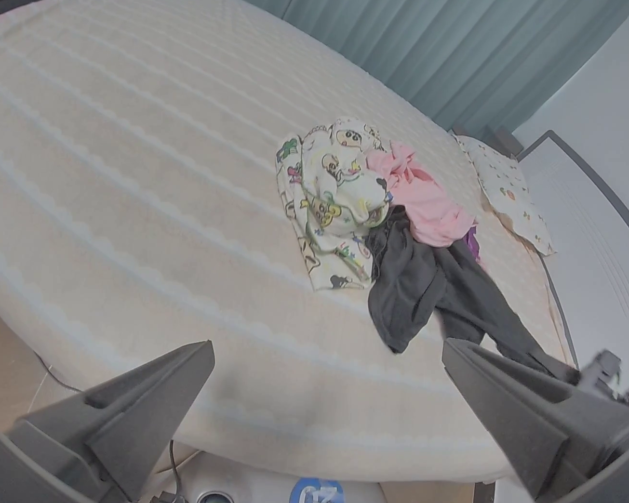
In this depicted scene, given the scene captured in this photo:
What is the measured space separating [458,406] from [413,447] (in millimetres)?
107

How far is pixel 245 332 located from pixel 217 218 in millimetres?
132

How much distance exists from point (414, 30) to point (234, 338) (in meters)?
1.717

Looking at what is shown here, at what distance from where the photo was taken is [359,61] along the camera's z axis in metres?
1.275

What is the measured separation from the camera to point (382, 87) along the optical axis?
1.023 meters

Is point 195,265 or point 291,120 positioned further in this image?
point 291,120

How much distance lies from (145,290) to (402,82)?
1.720 m

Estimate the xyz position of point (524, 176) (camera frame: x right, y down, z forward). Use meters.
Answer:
(1.162, -0.388, 1.076)

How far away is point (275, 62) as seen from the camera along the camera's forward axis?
0.582 m

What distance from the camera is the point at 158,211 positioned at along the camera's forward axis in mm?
244

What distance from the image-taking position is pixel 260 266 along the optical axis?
278 millimetres

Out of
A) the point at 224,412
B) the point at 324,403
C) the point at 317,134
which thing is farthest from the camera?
the point at 317,134

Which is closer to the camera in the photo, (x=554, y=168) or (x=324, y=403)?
(x=324, y=403)

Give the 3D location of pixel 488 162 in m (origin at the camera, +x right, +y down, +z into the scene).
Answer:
(0.811, -0.402, 0.963)

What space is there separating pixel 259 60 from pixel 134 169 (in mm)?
506

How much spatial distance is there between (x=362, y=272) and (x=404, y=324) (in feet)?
0.300

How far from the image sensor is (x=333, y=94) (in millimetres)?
644

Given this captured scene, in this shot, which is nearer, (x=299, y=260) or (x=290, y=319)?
(x=290, y=319)

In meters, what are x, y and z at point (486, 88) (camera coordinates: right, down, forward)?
(1.116, -1.029, 1.194)

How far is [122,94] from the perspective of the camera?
28.2 cm

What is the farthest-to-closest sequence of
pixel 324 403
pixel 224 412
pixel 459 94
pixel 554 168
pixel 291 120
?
pixel 459 94
pixel 554 168
pixel 291 120
pixel 324 403
pixel 224 412

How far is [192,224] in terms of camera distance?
10.20 inches

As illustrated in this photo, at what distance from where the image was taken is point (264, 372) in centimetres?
22.3
